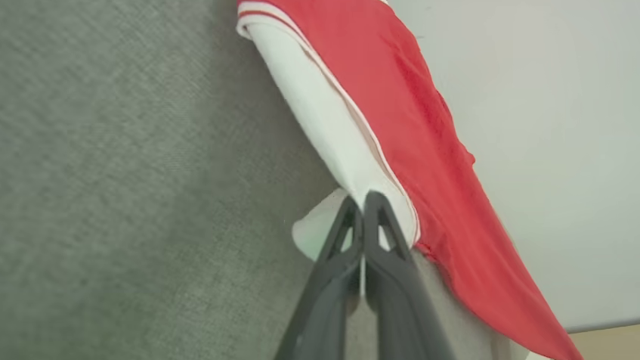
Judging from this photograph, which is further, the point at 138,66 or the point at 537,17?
the point at 537,17

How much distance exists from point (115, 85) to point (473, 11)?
55.1 cm

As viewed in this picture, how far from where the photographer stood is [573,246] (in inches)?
33.72

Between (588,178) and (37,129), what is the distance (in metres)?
0.887

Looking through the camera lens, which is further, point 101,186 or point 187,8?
point 187,8

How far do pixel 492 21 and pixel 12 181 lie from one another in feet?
2.011

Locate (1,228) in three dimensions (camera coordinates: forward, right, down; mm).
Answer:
(106, -88, 13)

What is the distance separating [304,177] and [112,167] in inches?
3.93

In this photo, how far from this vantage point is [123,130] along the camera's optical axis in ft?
0.456

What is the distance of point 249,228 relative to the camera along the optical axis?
17.0 cm

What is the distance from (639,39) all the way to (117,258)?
0.747 metres

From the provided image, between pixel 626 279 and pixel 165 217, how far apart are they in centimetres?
114.3

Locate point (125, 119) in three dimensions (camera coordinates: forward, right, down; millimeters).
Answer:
(141, -71, -22)

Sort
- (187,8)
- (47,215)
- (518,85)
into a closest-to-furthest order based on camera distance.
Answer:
(47,215) → (187,8) → (518,85)

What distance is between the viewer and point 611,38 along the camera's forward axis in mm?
534

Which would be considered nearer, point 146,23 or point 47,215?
point 47,215

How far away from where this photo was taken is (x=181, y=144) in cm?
15.6

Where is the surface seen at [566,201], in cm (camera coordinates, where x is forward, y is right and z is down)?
(76.3, 55.4, 4.8)

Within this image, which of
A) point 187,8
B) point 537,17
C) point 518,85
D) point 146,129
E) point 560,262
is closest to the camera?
point 146,129

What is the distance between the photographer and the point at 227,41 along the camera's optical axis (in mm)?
198

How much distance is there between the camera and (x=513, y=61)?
583mm

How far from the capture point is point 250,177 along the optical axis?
17.9 centimetres

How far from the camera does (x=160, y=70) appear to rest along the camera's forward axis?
15.9cm
